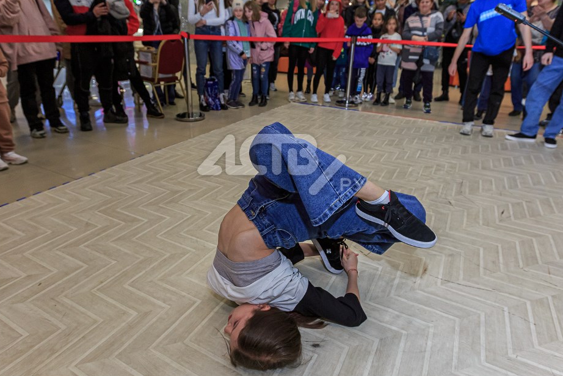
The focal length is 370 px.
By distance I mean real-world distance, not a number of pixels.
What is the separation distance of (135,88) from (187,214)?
3.35 metres

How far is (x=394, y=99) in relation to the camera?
6.91 meters

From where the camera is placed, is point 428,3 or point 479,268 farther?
point 428,3

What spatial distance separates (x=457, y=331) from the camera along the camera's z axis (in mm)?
1692

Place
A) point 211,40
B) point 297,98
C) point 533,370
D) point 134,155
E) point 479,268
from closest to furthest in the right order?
point 533,370 → point 479,268 → point 134,155 → point 211,40 → point 297,98

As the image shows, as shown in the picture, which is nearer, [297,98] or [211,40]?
[211,40]

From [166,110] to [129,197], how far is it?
3144 millimetres

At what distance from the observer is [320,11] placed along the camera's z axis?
6.26 meters

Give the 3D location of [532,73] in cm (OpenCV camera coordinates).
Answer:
(388, -178, 563)

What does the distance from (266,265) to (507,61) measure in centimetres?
401

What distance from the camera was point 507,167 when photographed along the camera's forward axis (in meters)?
3.59

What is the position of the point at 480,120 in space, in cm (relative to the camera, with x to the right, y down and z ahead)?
(300, -103, 552)

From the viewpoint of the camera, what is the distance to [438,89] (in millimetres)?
8317

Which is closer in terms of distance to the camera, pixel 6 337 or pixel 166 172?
pixel 6 337

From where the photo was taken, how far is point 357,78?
677 centimetres

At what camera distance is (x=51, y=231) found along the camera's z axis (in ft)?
7.72

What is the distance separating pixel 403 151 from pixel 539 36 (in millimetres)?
3438

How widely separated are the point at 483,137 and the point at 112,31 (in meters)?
4.68

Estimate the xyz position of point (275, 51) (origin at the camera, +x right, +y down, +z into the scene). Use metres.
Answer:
(-0.11, -2.65, 6.99)

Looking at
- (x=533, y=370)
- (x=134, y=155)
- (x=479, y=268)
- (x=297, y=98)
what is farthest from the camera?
(x=297, y=98)

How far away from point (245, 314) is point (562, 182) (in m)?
3.28

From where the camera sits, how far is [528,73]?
569cm

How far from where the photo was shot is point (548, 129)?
4.28m
